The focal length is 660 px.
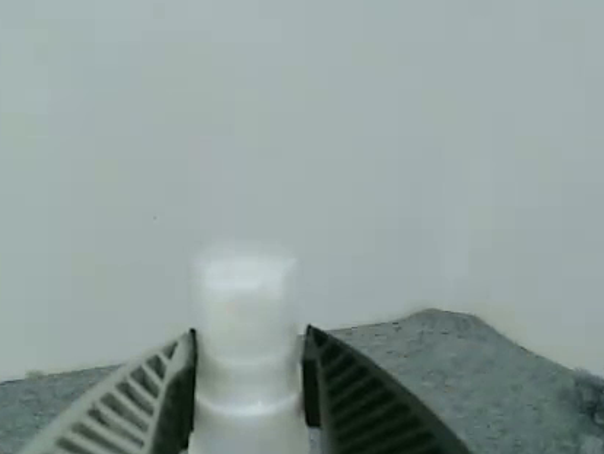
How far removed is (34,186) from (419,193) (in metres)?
0.398

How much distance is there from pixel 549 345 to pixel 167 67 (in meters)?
0.489

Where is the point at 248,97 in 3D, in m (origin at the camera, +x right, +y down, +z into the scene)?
(-0.048, -0.118, 0.597)

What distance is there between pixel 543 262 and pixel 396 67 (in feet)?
0.862

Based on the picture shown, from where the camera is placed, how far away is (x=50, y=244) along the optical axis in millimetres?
563

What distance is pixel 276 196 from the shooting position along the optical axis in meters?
0.644

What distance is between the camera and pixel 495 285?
0.760 metres

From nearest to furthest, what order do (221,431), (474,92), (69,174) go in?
(221,431)
(69,174)
(474,92)

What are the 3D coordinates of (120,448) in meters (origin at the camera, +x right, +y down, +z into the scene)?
(-0.026, 0.031, 0.092)

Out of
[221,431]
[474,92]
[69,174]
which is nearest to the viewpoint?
[221,431]

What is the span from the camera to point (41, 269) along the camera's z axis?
1.859ft

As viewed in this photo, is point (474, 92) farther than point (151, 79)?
Yes

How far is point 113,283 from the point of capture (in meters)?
0.600

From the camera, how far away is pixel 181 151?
23.11 inches

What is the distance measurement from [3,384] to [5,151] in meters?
0.206

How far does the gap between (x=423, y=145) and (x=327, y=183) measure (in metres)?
0.121

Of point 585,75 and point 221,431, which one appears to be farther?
point 585,75

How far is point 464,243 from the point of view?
78.4cm

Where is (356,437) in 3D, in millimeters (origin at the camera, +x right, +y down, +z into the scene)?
(8, 31, 98)

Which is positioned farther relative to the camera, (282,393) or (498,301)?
(498,301)

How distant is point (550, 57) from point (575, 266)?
0.699 ft

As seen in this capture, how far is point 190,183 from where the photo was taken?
60.1 centimetres

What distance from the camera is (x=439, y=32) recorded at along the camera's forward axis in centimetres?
66.6
